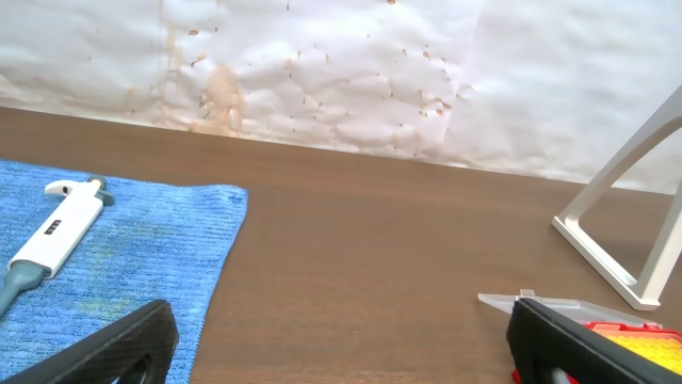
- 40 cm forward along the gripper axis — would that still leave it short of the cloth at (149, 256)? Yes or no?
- no
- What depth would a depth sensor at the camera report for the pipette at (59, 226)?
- 31.5 cm
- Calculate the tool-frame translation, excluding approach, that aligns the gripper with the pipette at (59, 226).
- left: 26.5 cm, down: 9.4 cm
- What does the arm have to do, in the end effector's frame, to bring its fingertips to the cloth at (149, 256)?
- left: 18.9 cm, down: 12.7 cm, forward: 18.5 cm
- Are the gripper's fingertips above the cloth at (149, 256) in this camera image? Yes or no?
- no
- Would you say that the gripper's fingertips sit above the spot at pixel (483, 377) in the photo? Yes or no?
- yes
